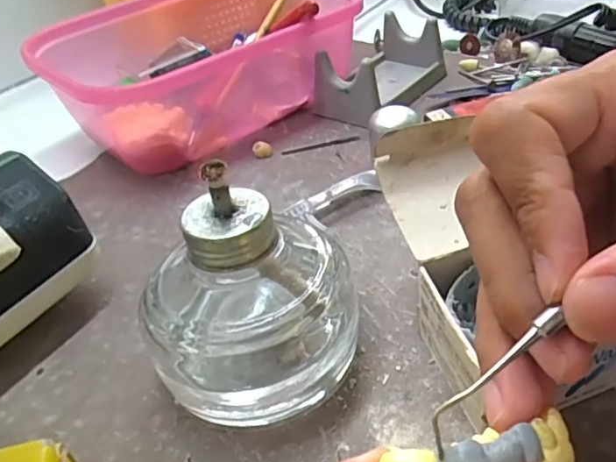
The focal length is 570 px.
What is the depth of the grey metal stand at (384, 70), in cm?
38.9
